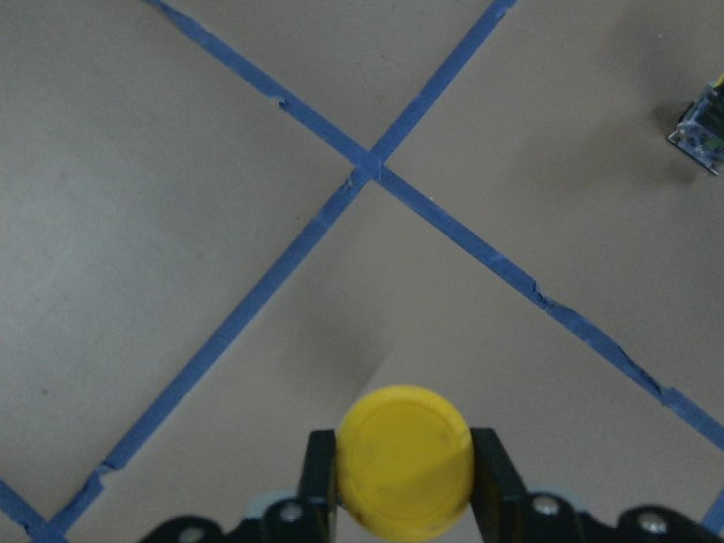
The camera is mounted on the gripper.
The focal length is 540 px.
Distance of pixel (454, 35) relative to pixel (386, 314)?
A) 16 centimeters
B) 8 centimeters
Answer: A
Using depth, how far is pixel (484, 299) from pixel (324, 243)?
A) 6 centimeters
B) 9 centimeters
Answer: B
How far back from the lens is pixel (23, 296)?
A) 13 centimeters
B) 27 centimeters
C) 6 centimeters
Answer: B
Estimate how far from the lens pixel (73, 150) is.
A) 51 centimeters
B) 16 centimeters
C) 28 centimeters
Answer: C
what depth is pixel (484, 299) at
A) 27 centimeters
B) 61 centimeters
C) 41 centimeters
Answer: A
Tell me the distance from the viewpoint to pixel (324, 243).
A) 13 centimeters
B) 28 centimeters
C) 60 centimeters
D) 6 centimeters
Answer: B
